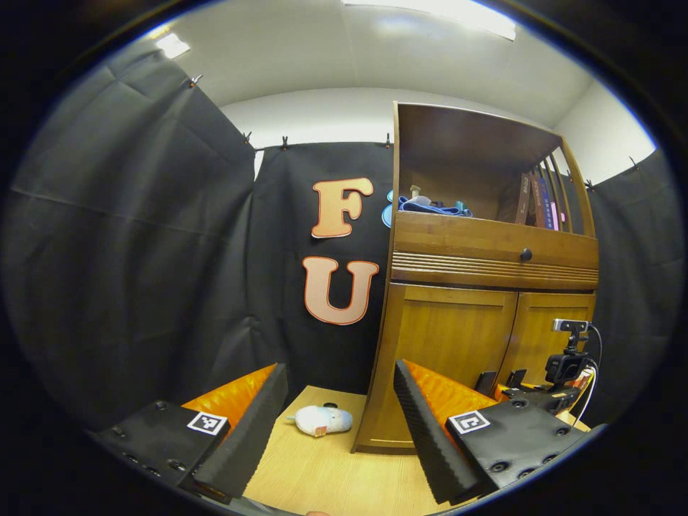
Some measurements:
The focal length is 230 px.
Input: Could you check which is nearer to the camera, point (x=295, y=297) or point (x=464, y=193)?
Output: Point (x=464, y=193).
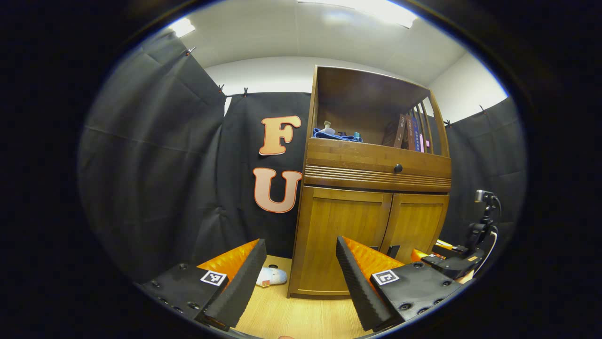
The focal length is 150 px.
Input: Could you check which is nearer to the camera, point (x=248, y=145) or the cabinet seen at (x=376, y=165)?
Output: The cabinet seen at (x=376, y=165).
